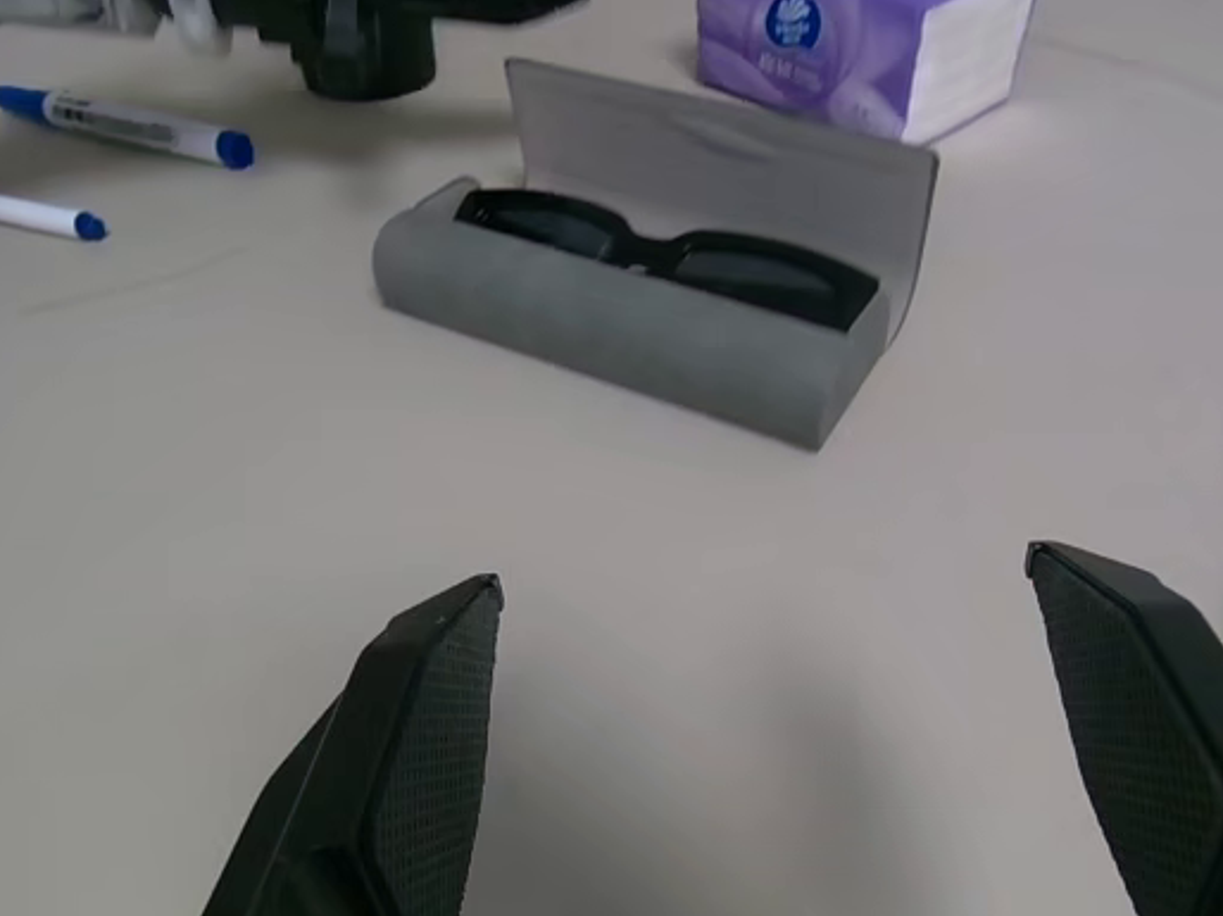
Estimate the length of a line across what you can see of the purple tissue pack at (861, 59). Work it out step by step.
Physical size ≈ 14.3 cm
Endpoints: (700, 59), (1017, 59)
Size in pixels = 1017 - 700 = 317 px
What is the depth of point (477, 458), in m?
0.256
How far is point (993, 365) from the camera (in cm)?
29.2
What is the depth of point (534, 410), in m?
0.271
